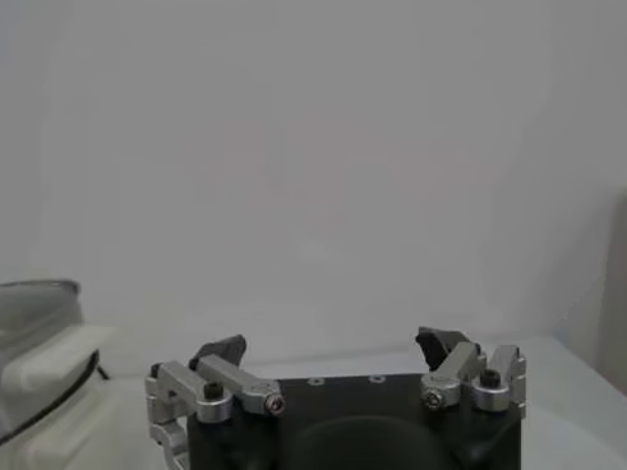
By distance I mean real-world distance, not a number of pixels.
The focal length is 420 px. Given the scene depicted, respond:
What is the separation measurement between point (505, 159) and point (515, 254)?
0.486 feet

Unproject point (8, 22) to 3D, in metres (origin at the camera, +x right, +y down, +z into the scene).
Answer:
(-0.434, -0.302, 0.593)

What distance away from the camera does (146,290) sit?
0.671m

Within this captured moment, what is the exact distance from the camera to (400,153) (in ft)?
2.015

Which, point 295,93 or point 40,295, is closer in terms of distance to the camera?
point 40,295

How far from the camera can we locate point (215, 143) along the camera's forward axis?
61.7cm

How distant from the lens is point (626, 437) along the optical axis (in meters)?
0.433

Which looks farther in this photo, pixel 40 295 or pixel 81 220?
pixel 81 220

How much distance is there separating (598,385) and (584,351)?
0.177 metres

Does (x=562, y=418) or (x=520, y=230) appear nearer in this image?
(x=562, y=418)

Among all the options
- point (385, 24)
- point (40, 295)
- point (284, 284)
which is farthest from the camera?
point (284, 284)

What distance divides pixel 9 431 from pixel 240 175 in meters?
0.413

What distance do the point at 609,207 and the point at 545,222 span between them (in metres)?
0.095

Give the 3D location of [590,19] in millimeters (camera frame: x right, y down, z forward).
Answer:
(372, -289, 568)

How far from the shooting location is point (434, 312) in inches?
26.37

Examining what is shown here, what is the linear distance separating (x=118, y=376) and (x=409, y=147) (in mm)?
606

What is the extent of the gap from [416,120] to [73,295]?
0.485 m

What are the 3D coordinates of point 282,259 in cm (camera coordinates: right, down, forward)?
(-4.8, 3.9, 65.4)

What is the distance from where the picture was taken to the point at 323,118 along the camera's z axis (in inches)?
23.82

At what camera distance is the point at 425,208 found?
63.2 centimetres

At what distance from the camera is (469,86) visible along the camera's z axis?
1.939 feet

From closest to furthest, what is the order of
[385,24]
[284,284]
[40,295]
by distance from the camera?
[40,295] < [385,24] < [284,284]

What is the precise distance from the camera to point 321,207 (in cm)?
63.4
